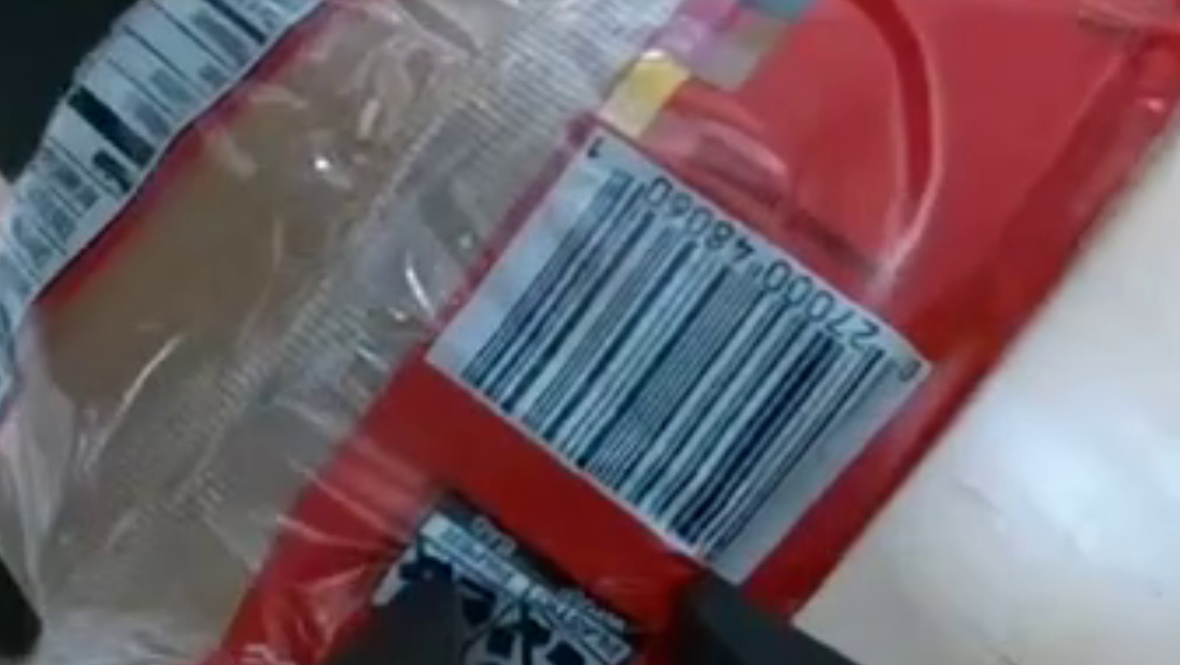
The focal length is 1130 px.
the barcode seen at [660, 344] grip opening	3.6 cm
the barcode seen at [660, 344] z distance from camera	10.3 cm
